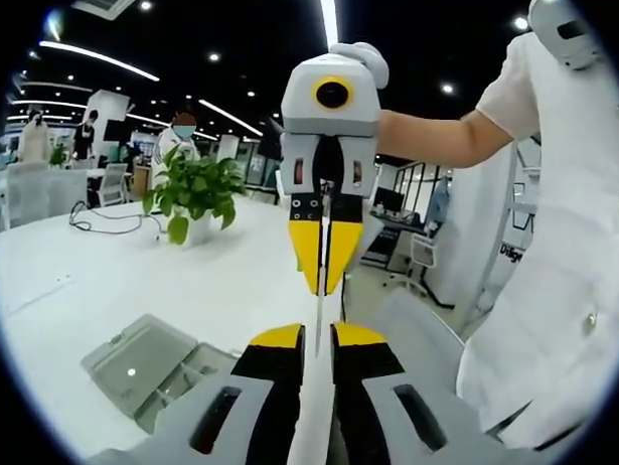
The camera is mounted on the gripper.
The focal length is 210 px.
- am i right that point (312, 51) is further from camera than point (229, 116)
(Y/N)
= N
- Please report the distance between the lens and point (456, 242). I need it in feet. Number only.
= 6.5
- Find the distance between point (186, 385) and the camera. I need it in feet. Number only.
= 0.6
